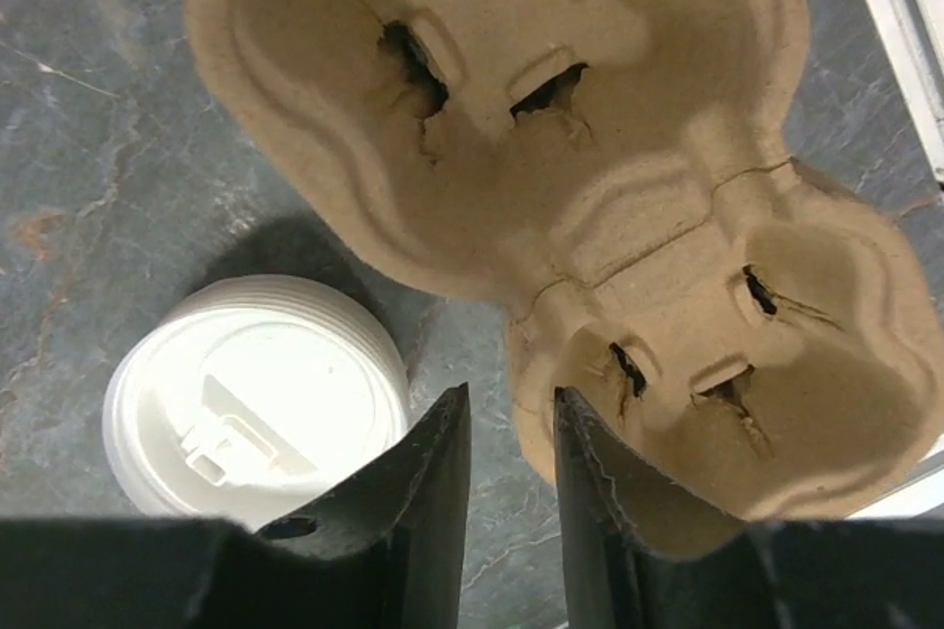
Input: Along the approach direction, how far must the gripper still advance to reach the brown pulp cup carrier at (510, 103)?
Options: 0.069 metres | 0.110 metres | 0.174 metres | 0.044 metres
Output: 0.069 metres
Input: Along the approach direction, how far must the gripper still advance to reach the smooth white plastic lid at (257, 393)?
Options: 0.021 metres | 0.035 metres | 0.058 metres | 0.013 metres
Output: 0.035 metres
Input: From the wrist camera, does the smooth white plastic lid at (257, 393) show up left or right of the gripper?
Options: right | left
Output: left
